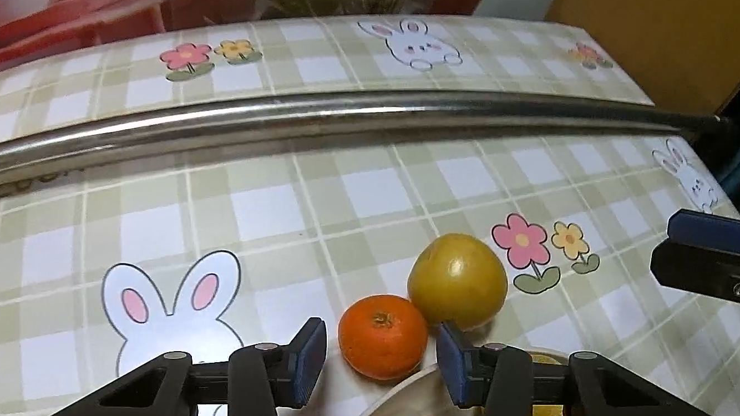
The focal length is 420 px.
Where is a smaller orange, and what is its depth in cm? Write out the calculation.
Pixel: (382, 336)
Endpoints: (337, 338), (428, 338)
Size in the image = 428 - 337 = 91 px
True size ≈ 3.9 cm
Distance from the camera = focal length * true size / size in the image = 420 * 3.9 / 91 = 18.0 cm
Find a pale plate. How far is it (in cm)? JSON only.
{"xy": [387, 415], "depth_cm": 15.4}
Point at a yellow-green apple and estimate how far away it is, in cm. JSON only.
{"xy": [456, 279], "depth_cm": 17.7}
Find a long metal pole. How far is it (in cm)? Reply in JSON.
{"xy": [331, 121], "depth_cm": 24.2}
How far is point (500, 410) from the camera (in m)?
0.074
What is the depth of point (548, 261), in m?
0.246
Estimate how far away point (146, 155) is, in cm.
21.3
